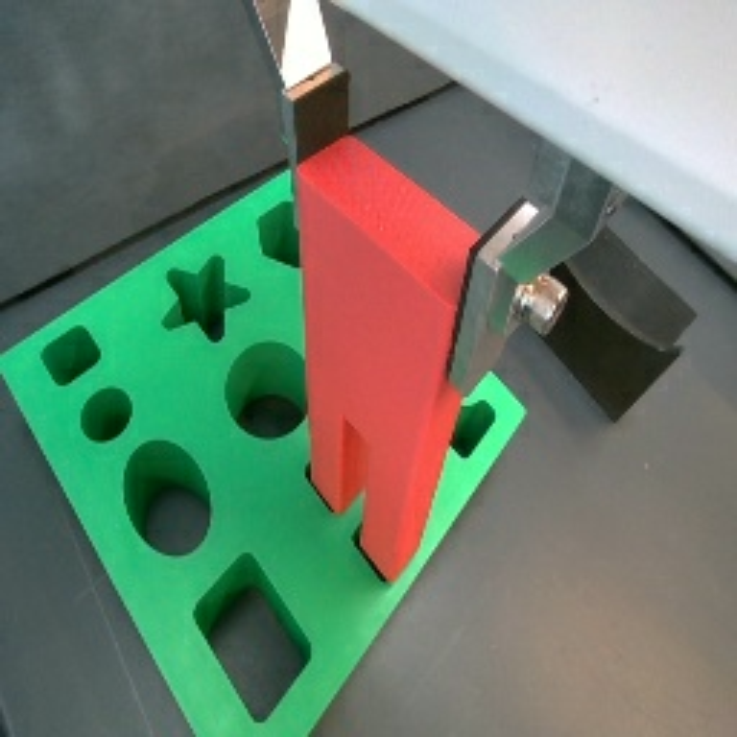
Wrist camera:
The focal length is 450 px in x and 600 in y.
Prompt: What's the range from the camera to point (439, 355), in cm? Roughly is fine. Write numbers in words.
Response: Thirteen centimetres.

Prompt: Estimate the camera's range to point (231, 588). Measure in cm. Roughly is fine. Write numbers in words.
Response: Twenty-five centimetres.

Prompt: what depth is point (318, 476) at
Measure in cm. Roughly is fine. Write numbers in words.
Response: Twenty-four centimetres.

Prompt: Quick one: depth of point (577, 562), in cm? Roughly is fine. Write numbers in words.
Response: Thirty-one centimetres.

